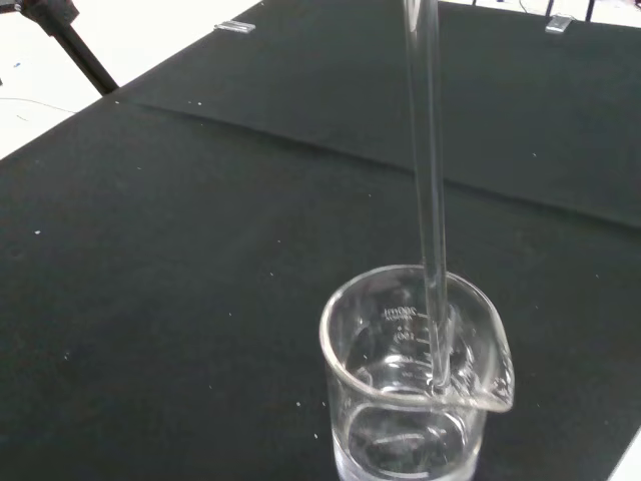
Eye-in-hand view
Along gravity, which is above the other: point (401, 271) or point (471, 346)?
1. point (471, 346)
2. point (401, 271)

2

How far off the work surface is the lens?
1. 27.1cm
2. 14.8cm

1

